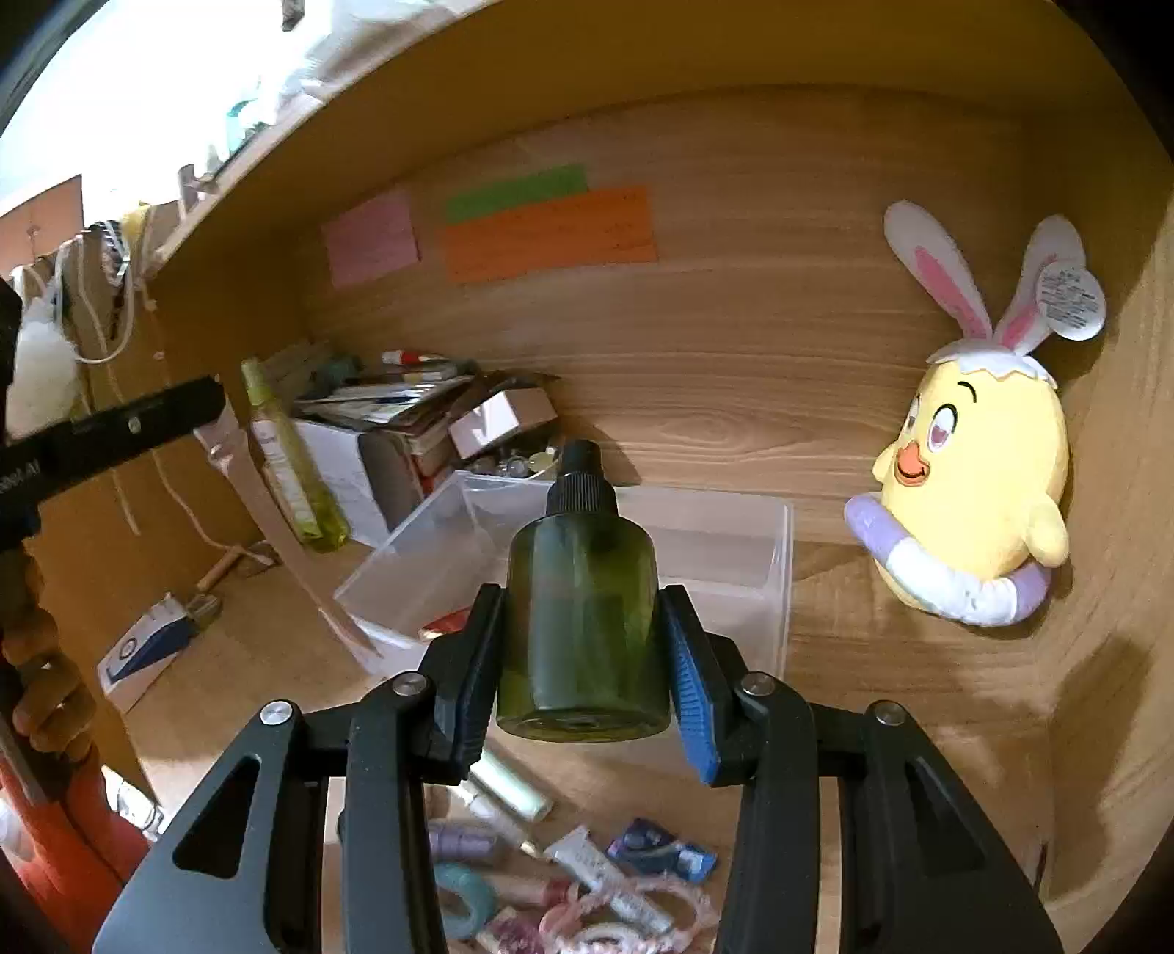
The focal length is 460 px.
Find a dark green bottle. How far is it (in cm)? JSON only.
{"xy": [585, 674], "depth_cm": 8.7}
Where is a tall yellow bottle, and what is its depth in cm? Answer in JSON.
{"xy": [320, 525], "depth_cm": 41.8}
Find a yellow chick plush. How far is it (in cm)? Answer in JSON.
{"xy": [963, 531], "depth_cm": 18.0}
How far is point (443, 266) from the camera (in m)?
0.40
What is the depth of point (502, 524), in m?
0.37
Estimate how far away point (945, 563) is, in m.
0.18
